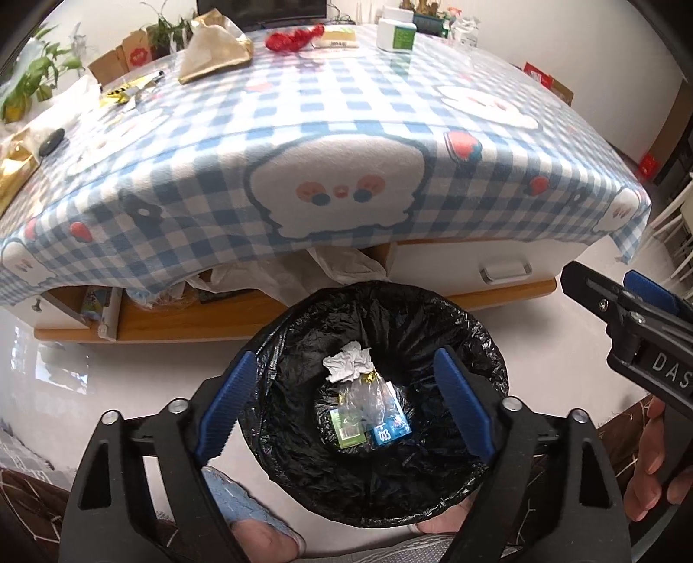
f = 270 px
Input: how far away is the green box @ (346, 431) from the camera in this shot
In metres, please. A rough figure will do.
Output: 0.41
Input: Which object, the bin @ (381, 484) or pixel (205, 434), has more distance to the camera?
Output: bin @ (381, 484)
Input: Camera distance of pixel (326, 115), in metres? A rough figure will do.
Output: 0.13
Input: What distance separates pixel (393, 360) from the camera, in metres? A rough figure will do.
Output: 0.46
